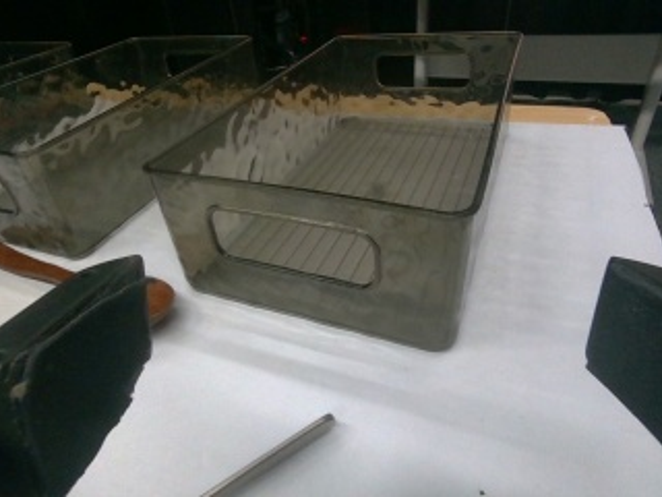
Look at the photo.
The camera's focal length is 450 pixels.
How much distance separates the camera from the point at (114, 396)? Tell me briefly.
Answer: Maybe 7.6 cm.
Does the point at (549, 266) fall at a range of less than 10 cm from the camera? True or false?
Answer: False
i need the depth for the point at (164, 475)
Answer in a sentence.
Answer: It's 17.0 cm away.
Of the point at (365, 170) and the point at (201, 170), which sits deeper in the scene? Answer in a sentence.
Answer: The point at (365, 170) is further away.
